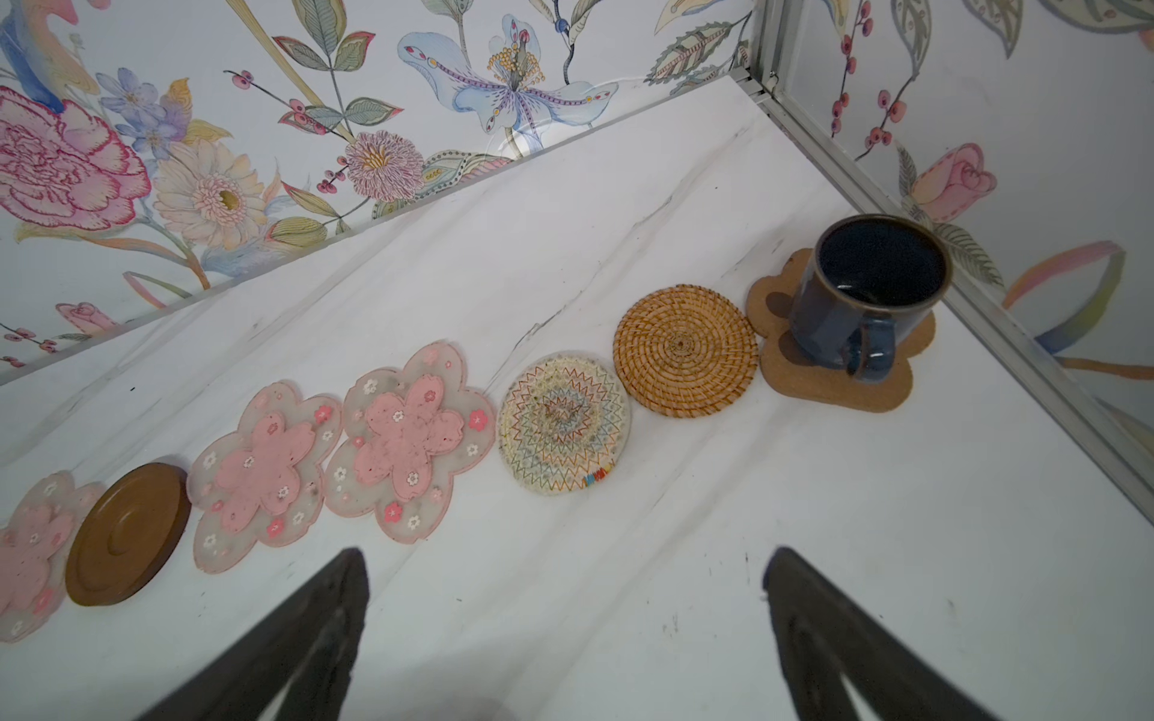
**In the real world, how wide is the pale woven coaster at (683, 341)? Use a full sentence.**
The pale woven coaster at (683, 341) is roughly 105 mm across.

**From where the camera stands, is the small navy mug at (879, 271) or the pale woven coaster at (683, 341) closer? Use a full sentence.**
Between the small navy mug at (879, 271) and the pale woven coaster at (683, 341), the one that comes first in depth is the small navy mug.

